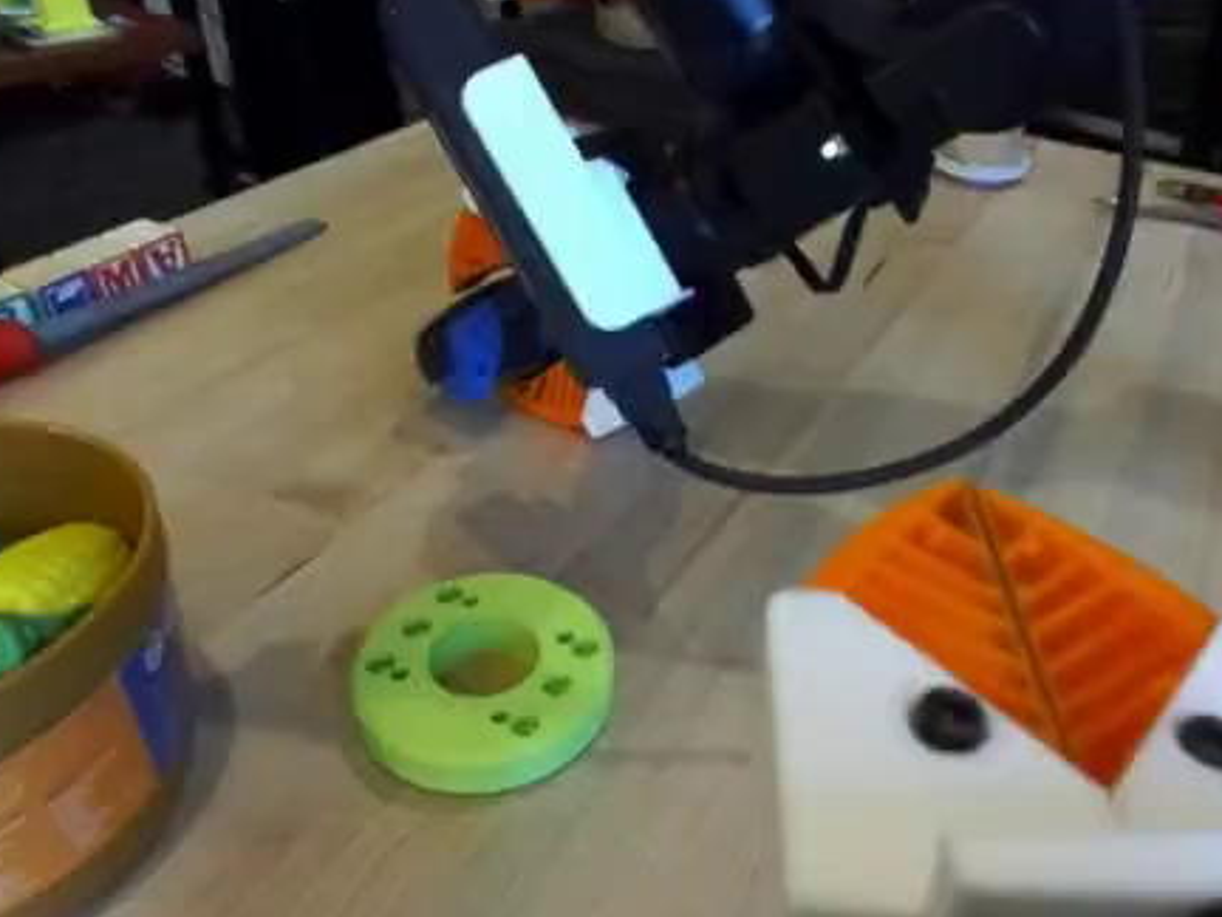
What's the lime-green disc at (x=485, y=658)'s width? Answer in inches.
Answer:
3 inches
